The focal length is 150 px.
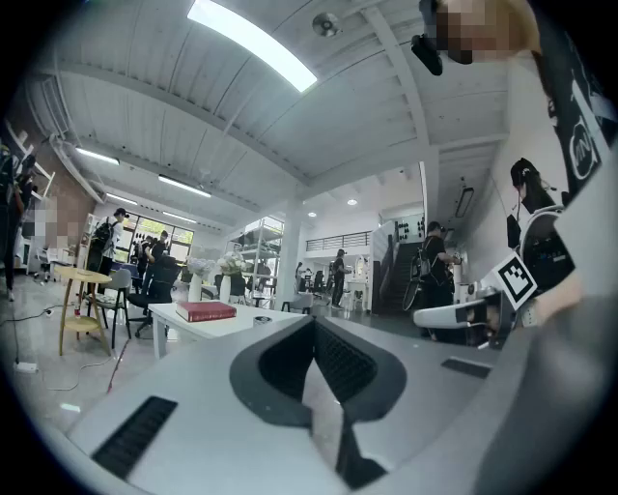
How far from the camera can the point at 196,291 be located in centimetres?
70.6

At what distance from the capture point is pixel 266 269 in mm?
2991

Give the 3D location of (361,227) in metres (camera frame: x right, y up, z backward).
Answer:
(2.749, 1.039, -7.668)

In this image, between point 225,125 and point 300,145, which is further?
point 300,145

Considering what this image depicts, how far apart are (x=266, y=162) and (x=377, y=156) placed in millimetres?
1704

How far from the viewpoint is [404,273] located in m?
4.478

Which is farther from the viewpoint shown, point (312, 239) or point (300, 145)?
point (312, 239)

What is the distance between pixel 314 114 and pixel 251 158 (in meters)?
1.321

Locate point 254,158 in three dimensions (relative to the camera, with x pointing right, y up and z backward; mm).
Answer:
(-979, 1535, -2208)

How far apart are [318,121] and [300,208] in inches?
66.06

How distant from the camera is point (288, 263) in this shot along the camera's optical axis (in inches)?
101.50

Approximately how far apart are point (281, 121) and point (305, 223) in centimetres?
673.7

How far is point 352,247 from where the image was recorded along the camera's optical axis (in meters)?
7.447

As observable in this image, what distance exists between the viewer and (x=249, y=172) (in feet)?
8.491

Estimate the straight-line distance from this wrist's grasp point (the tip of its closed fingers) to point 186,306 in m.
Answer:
0.754

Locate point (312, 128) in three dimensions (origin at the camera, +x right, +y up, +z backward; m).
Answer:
(0.017, 1.587, -1.638)

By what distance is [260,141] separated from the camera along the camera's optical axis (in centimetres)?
186.8

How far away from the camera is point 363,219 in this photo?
7.764 metres

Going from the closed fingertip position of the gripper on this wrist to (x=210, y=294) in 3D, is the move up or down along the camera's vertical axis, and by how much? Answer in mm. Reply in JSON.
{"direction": "down", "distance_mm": 812}

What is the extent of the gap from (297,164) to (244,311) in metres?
2.408

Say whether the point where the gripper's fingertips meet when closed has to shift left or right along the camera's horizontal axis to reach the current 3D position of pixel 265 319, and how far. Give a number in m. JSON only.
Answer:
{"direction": "left", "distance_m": 0.233}

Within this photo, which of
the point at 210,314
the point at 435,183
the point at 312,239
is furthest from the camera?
the point at 312,239

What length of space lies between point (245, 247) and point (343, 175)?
238.5cm

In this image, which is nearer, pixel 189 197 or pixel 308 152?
pixel 308 152

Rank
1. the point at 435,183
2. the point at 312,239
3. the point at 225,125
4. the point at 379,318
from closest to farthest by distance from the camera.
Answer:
1. the point at 225,125
2. the point at 435,183
3. the point at 379,318
4. the point at 312,239

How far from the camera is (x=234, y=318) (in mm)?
677

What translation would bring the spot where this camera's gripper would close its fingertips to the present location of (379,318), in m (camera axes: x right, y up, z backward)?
(1.410, -1.449, -2.603)
